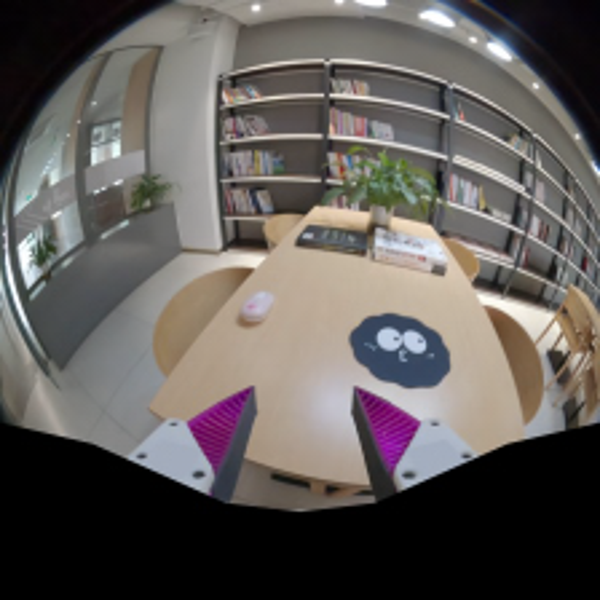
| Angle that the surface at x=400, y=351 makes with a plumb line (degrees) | 90 degrees |
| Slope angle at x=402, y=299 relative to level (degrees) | 0 degrees |
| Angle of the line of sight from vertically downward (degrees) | 54 degrees |
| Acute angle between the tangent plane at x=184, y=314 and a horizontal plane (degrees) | 59 degrees |
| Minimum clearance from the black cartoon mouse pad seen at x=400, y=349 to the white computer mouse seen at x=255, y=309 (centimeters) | 18 cm |
